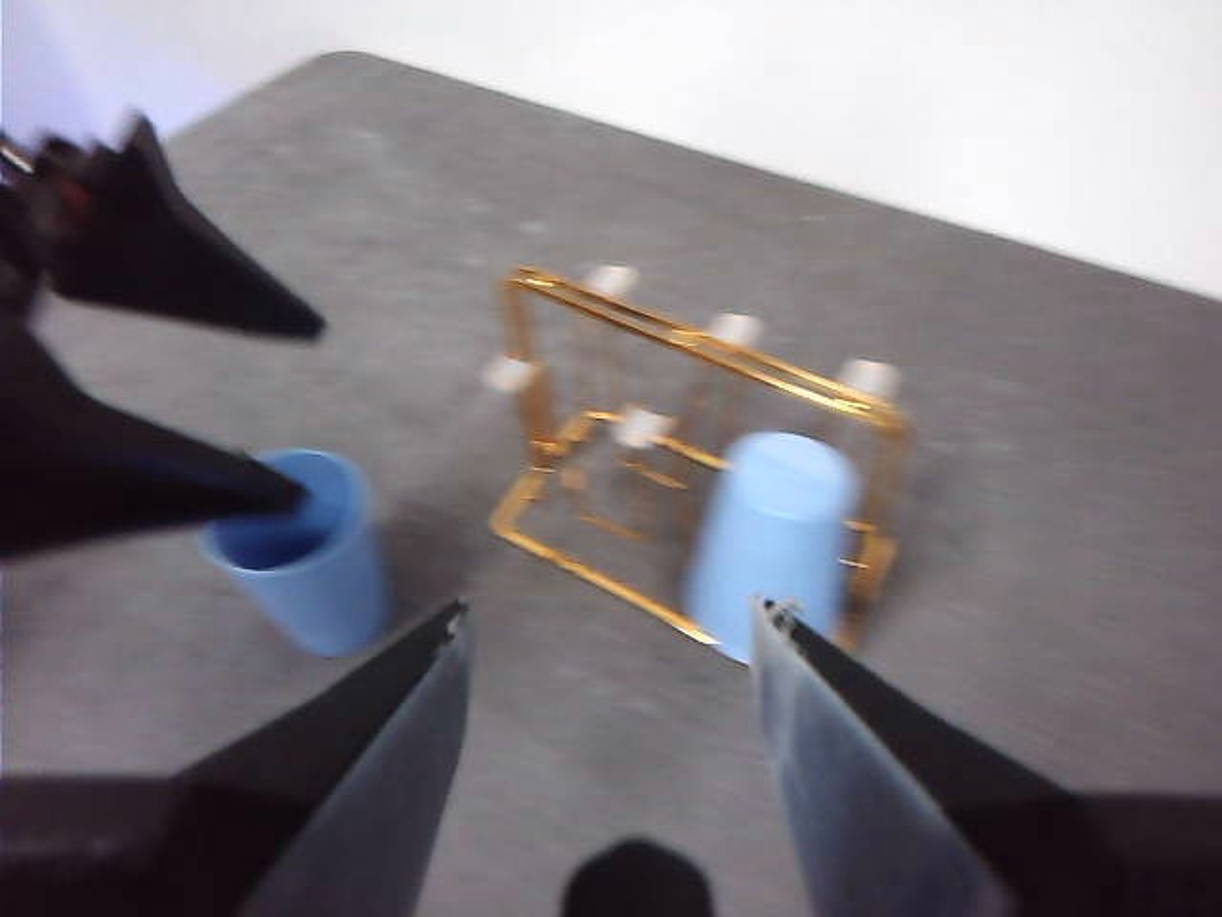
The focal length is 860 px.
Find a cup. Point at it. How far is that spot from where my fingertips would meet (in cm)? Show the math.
Where the fingertips would meet: at (633, 662), depth ~ 12.3 cm
Cup: at (774, 535), depth ~ 39.9 cm
Forward = object depth - fingertip depth = 39.9 - 12.3 = 27.6 cm
Right of the fingertips ~ 6.8 cm
Down from the fingertips ~ 0.8 cm
Straight-line distance = sqrt(forward**2 + right**2 + down**2) = sqrt(27.6**2 + 6.8**2 + 0.8**2) = 28.4 cm
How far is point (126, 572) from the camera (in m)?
0.54
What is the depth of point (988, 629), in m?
0.51
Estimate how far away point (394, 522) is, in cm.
56.7
